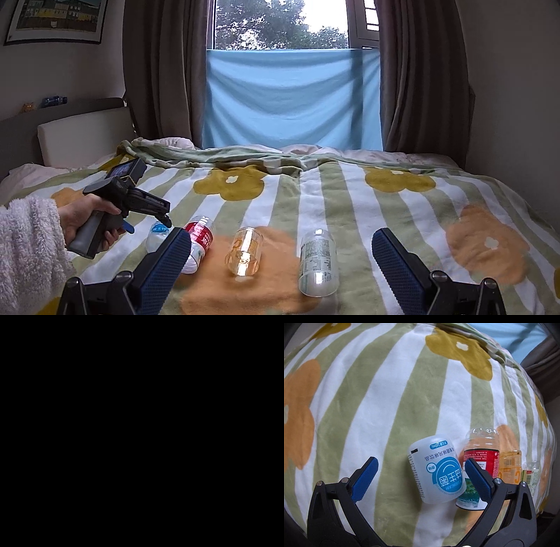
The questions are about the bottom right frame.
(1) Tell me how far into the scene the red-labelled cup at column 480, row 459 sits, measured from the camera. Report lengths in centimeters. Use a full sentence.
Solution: The picture puts the red-labelled cup at column 480, row 459 at a depth of 12.1 cm.
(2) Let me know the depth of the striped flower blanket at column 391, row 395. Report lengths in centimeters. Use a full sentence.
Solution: The picture puts the striped flower blanket at column 391, row 395 at a depth of 17.0 cm.
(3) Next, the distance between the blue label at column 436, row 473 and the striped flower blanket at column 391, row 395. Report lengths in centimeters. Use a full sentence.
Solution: The actual distance between the blue label at column 436, row 473 and the striped flower blanket at column 391, row 395 is close to 14.0 cm.
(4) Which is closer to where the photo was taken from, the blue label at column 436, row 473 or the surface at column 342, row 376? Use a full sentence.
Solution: The nearer to the camera, of the blue label at column 436, row 473 and the surface at column 342, row 376, is the blue label at column 436, row 473.
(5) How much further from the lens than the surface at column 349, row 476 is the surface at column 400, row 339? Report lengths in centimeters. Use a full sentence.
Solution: The range offset of the surface at column 400, row 339 beyond the surface at column 349, row 476 is 7.7 cm.
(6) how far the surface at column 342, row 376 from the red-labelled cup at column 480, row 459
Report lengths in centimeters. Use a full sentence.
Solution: distance from the surface at column 342, row 376 to the red-labelled cup at column 480, row 459 is roughly 28.4 cm
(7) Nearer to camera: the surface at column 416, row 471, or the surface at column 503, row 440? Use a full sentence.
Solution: Between the surface at column 416, row 471 and the surface at column 503, row 440, the one that comes first in depth is the surface at column 416, row 471.
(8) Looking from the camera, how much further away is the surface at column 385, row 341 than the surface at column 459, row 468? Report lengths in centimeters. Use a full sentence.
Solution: Measured from the camera, the surface at column 385, row 341 sits behind the surface at column 459, row 468 by 7.8 cm.
